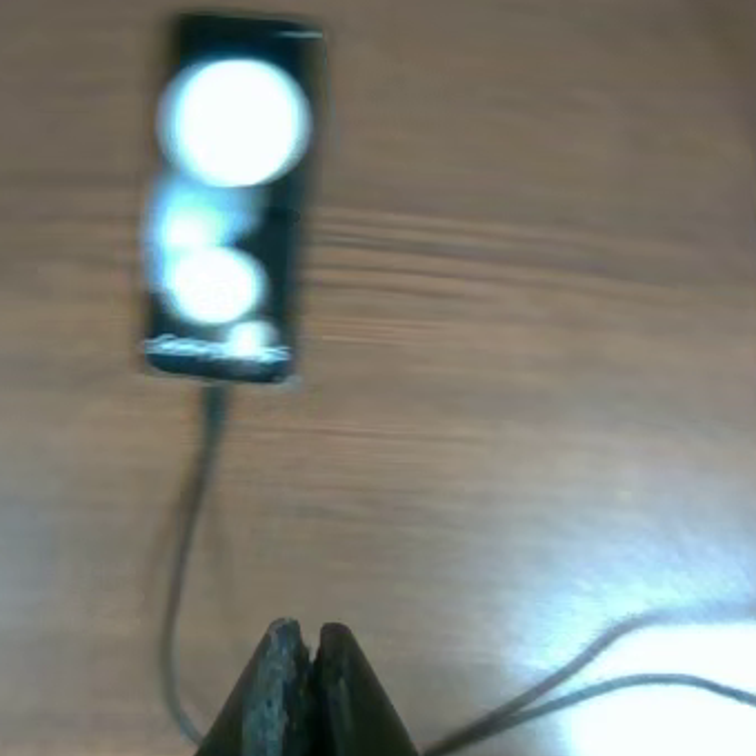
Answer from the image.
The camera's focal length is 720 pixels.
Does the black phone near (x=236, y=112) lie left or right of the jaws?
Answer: Left.
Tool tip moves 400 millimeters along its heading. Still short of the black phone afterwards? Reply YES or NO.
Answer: NO.
